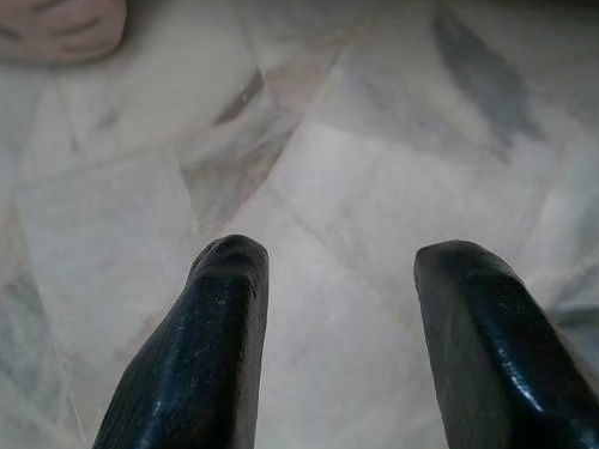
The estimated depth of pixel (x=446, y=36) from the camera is 69.4 centimeters.
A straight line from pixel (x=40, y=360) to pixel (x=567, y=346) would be 82.7 centimeters long.
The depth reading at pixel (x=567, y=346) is 6.0 centimeters.
